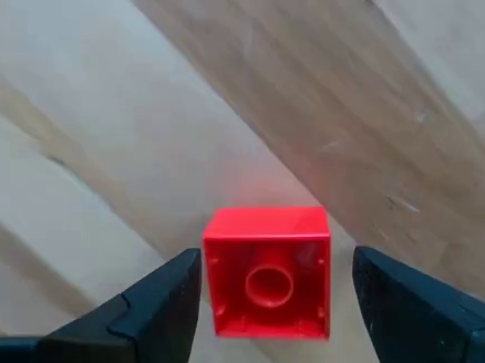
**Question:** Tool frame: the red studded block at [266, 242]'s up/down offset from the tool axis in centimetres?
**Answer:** up by 1.2 cm

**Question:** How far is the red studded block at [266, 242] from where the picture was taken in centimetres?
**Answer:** approximately 9.4 cm

